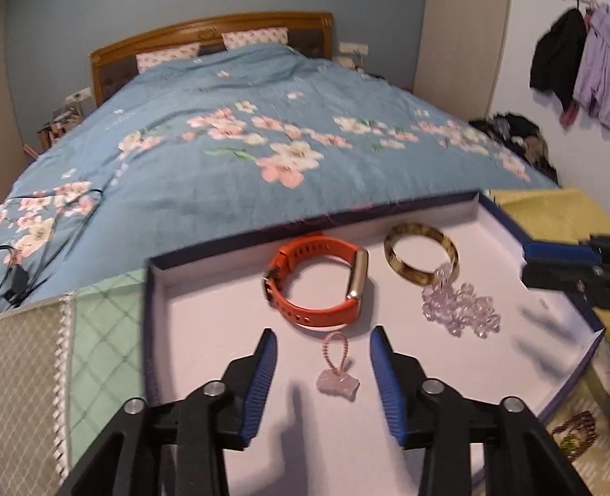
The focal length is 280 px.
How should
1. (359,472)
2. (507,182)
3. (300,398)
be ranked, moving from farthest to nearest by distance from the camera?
(507,182) → (300,398) → (359,472)

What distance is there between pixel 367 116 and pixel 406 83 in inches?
76.66

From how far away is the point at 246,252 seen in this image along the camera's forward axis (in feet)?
0.62

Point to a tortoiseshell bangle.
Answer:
[420, 253]

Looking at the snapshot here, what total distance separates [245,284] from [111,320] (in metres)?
0.11

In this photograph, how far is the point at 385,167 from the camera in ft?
1.53

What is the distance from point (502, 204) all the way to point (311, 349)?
0.27 meters

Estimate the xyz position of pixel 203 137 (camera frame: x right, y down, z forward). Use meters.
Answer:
(-0.195, -0.211, 0.480)

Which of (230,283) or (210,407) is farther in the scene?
(230,283)

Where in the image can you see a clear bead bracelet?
[461, 309]

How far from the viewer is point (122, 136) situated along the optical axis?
24.38 inches

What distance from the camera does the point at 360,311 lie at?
0.17 m

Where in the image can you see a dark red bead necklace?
(574,430)

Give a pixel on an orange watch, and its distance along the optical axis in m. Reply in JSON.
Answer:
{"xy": [315, 284], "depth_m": 0.189}

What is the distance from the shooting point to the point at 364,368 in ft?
0.48

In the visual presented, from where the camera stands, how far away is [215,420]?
65 mm

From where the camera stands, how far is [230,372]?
0.09 m

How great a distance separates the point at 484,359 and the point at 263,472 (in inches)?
5.85

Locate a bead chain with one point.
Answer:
[336, 371]

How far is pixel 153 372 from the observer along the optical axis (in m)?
0.12

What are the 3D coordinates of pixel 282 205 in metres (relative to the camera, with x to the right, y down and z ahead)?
(-0.031, -0.058, 0.381)

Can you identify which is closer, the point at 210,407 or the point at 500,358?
the point at 210,407
